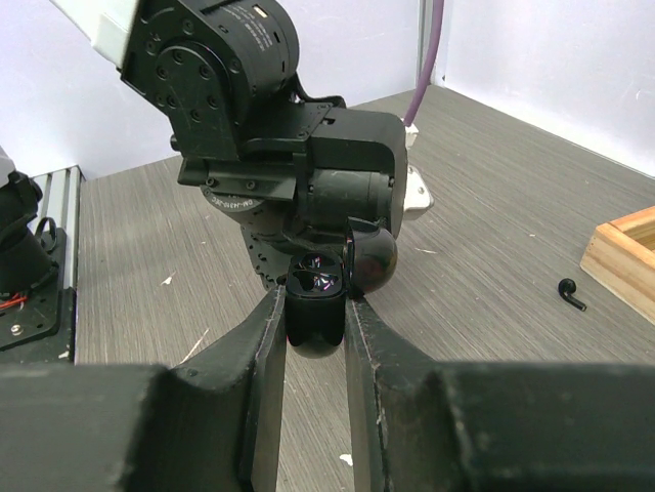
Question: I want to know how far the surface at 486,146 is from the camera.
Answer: roughly 24.4 inches

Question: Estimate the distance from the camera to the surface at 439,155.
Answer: roughly 24.0 inches

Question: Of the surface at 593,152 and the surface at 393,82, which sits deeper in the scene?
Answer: the surface at 393,82

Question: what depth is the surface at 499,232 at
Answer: roughly 18.2 inches

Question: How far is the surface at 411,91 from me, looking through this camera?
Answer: roughly 32.2 inches

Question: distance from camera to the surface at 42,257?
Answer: roughly 17.7 inches

